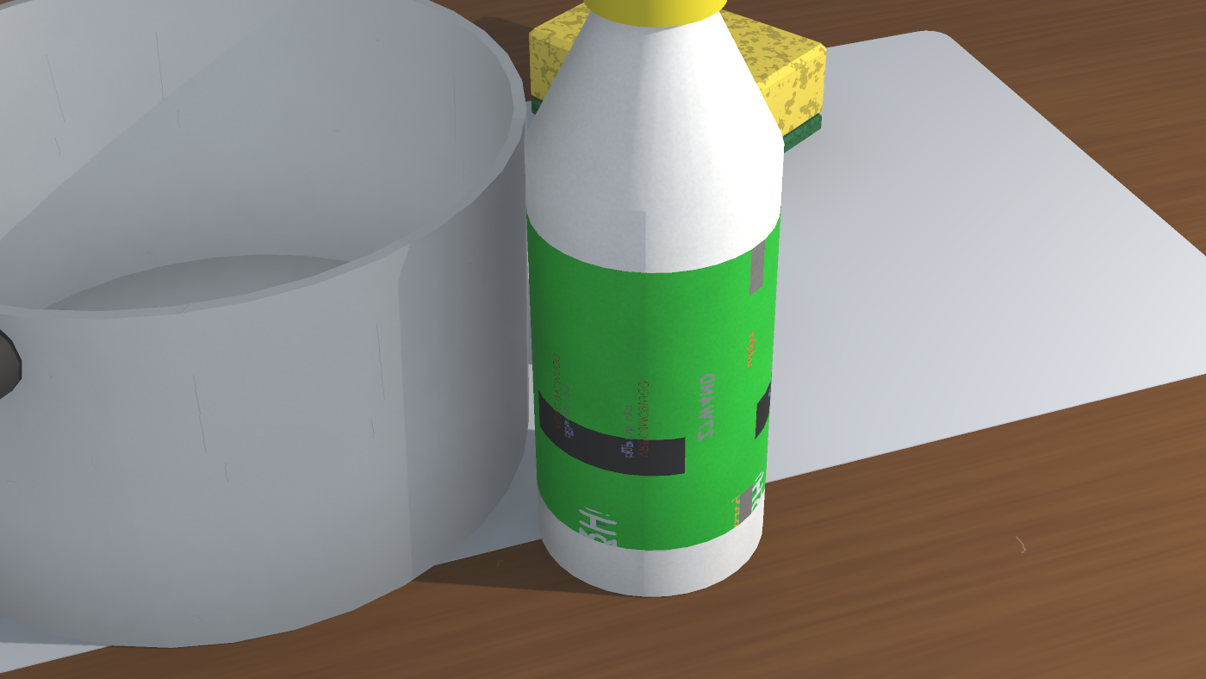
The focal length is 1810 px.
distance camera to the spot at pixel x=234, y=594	41cm
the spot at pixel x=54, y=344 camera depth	37cm
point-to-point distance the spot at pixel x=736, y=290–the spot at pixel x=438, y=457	9cm
